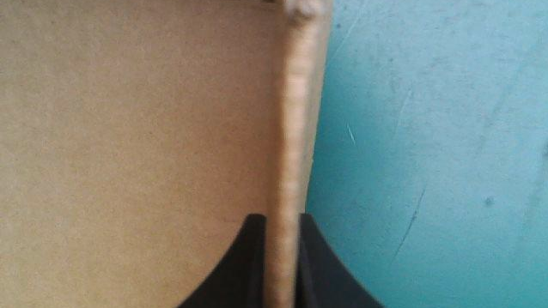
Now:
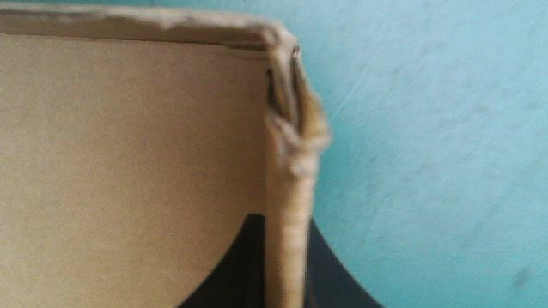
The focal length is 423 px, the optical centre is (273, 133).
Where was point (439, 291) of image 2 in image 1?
[471, 172]
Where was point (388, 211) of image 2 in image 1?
[412, 105]
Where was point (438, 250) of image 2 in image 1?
[463, 135]
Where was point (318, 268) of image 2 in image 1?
on the gripper
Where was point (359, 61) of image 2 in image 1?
out of view
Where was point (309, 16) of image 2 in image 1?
out of view
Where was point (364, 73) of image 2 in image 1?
out of view
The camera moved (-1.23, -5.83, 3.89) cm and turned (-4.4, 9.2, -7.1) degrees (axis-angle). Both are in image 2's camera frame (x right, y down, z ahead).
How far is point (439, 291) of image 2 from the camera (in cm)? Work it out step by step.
In image 1: (471, 172)
Lens distortion: small
Corrected for the turn = (471, 172) rotated by (4.4, -9.2, 7.1) degrees = (389, 157)
Disparity in y = 157 − 291 = -134 px
Pixels from centre = 157 − 133 = 24 px
Depth = (focal length × move down − pixels from centre × move ahead) ÷ disparity = (423 × (-5.83) − 24 × 3.89) ÷ (-134) = (-2466.09 − 93.36) ÷ (-134) = -2559.45 ÷ (-134) = 19.1 cm
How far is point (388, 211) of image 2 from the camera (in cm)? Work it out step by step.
In image 1: (412, 105)
Lens distortion: small
Corrected for the turn = (412, 105) rotated by (4.4, -9.2, 7.1) degrees = (345, 87)
Disparity in y = 87 − 211 = -124 px
Pixels from centre = 87 − 133 = -46 px
Depth = (focal length × move down − pixels from centre × move ahead) ÷ disparity = (423 × (-5.83) − (-46) × 3.89) ÷ (-124) = (-2466.09 − (-178.94)) ÷ (-124) = -2287.15 ÷ (-124) = 18.4 cm
